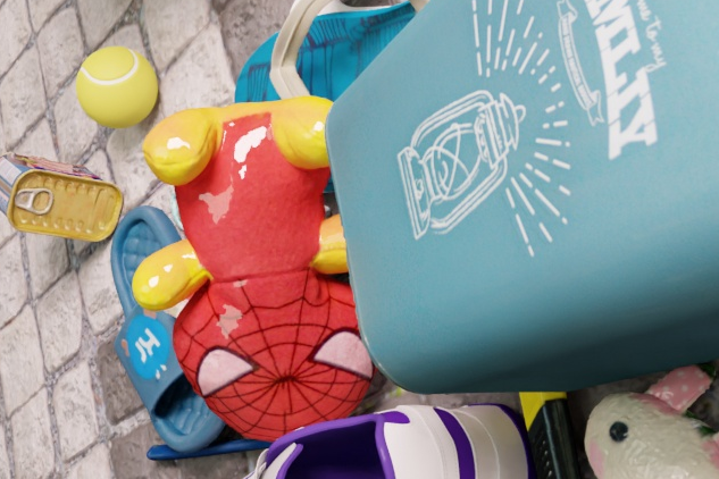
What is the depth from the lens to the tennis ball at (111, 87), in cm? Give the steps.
Edge pixels: (75, 87), (158, 87)
Actual size across the line of sight ~ 6.7 cm
Size in pixels = 158 - 75 = 83 px
Focal length ~ 1040 px
Distance from the camera = focal length * actual size / size in pixels = 1040 * 6.7 / 83 = 84.0 cm
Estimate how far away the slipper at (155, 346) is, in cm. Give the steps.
Edge pixels: (130, 210), (186, 454)
Actual size across the line of sight ~ 18.7 cm
Size in pixels = sqrt((186 - 130)**2 + (454 - 210)**2) = 250 px
Distance from the camera = focal length * actual size / size in pixels = 1040 * 18.7 / 250 = 77.8 cm
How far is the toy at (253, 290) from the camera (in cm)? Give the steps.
Edge pixels: (216, 107), (271, 441)
Actual size across the line of sight ~ 20.0 cm
Size in pixels = sqrt((271 - 216)**2 + (441 - 107)**2) = 338 px
Distance from the camera = focal length * actual size / size in pixels = 1040 * 20.0 / 338 = 61.5 cm
